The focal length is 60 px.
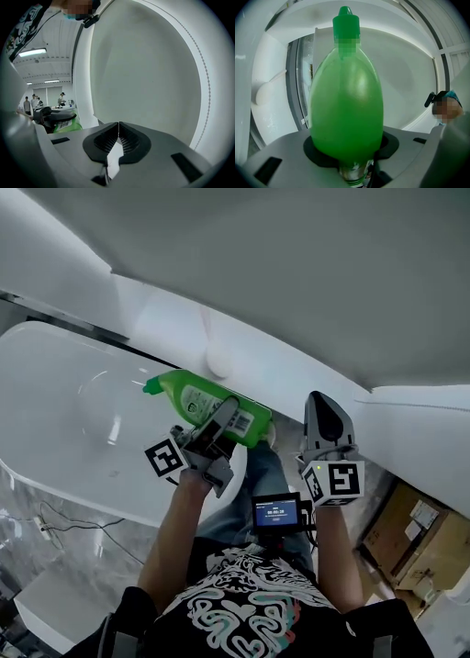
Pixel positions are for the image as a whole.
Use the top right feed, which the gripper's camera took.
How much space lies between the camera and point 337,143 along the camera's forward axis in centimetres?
4.8

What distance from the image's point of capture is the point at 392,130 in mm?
61

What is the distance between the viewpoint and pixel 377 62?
0.185 meters

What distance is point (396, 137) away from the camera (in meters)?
0.047
